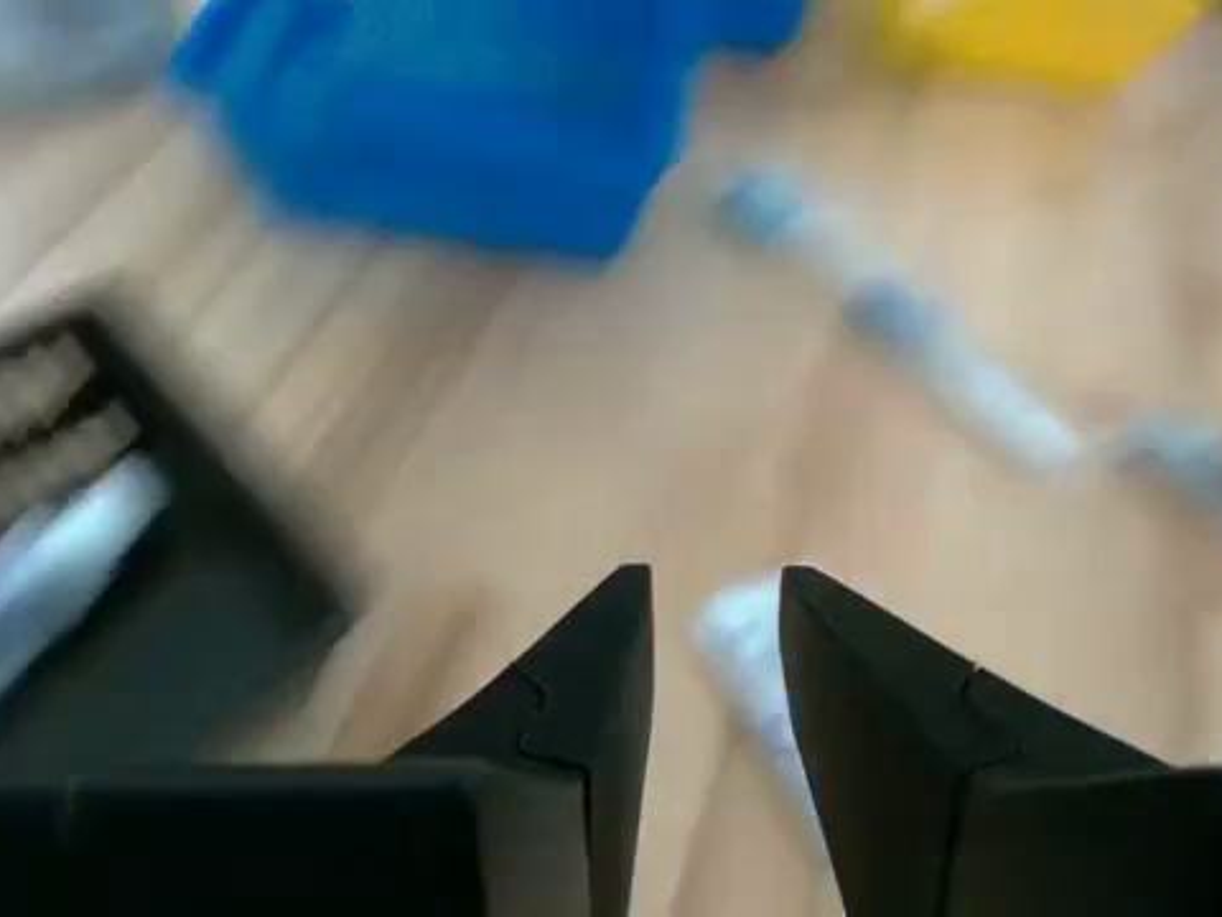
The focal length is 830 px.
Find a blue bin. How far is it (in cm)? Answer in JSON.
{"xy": [454, 118], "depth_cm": 24.5}
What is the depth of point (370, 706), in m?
0.210
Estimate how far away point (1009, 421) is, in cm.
29.1
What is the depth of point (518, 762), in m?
0.060
